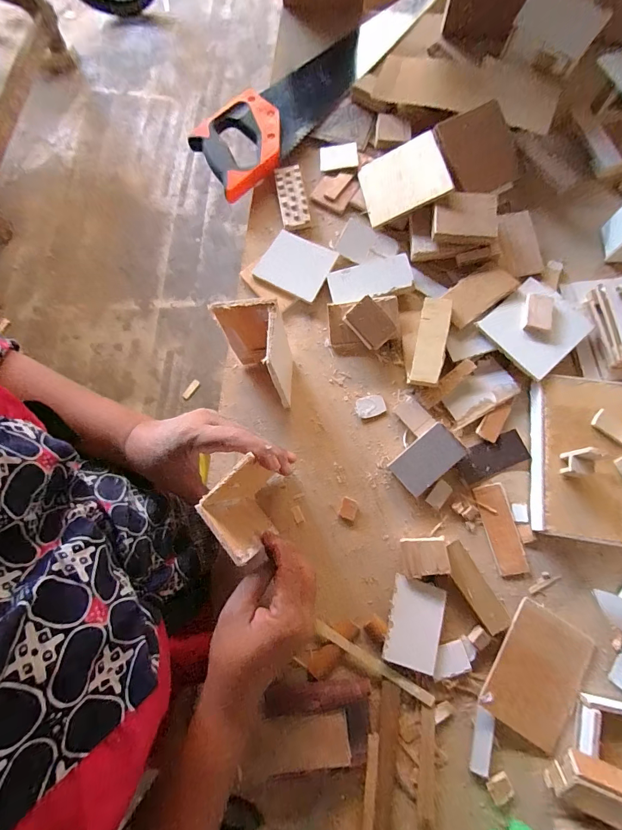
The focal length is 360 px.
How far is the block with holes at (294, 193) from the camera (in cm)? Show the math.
Endpoints: (286, 166), (299, 230)
True size ≈ 8.9 cm
Size in pixels = √((299 - 286)² + (230 - 166)²) = 65 px
Depth = focal length × true size / size in pixels = 360 × 8.9 / 65 = 49.3 cm
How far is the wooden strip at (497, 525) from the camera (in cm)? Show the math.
Endpoints: (486, 484), (517, 577)
True size ≈ 10.5 cm
Size in pixels = √((517 - 486)² + (577 - 484)²) = 98 px
Depth = focal length × true size / size in pixels = 360 × 10.5 / 98 = 38.6 cm
